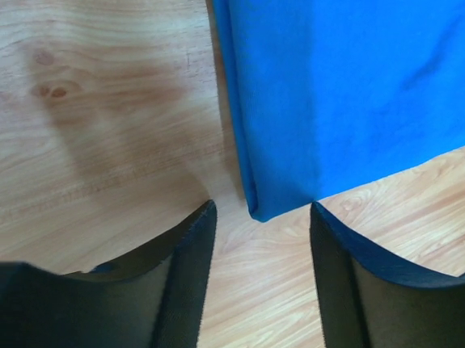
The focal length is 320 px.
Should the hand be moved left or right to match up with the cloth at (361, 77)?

right

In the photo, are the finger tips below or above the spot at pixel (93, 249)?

above

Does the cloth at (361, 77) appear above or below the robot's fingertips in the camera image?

above

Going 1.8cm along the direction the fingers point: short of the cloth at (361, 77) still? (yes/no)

yes

